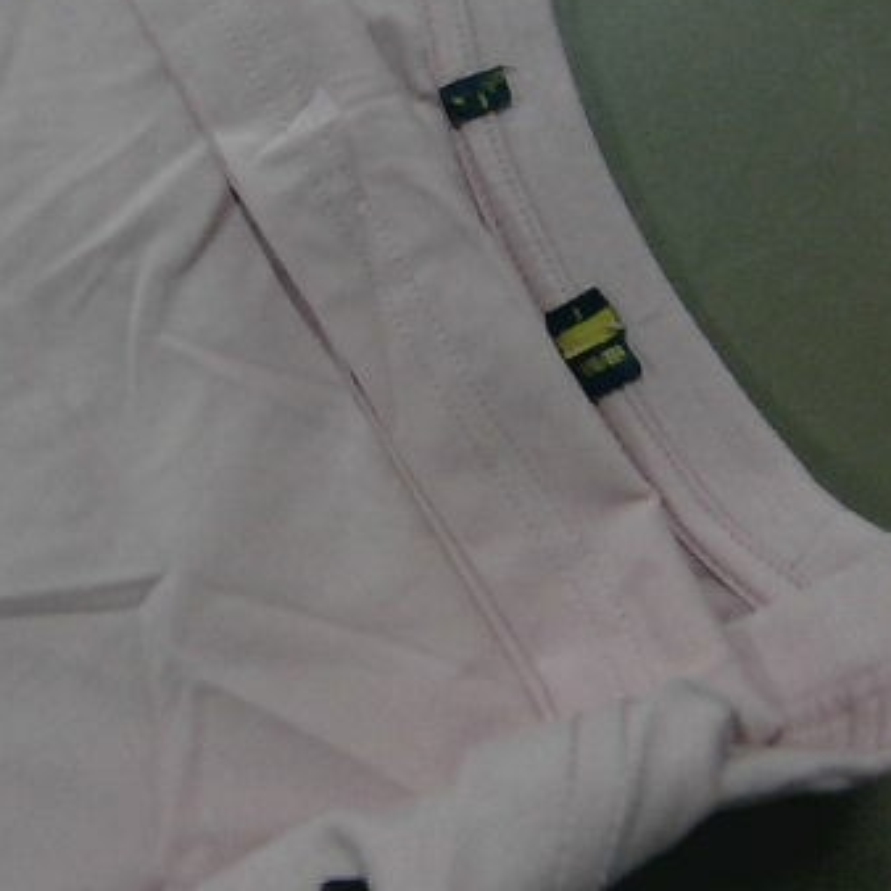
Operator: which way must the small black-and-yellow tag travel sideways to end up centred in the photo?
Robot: left
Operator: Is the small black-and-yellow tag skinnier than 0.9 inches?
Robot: Yep
